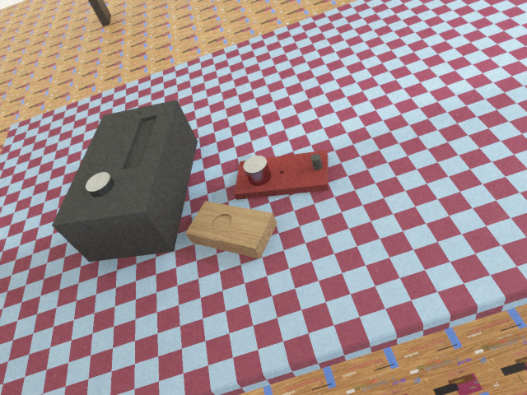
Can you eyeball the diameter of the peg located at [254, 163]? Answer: 3.1 cm.
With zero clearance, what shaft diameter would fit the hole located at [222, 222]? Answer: 2.6 cm.
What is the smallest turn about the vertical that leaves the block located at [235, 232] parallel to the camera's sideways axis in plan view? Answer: 24 degrees.
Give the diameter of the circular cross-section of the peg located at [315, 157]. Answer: 1.2 cm.
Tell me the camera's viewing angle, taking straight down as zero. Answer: 44 degrees.
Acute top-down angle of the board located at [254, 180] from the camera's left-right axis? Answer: 5 degrees.
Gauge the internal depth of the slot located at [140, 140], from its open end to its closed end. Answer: 0.6 cm.
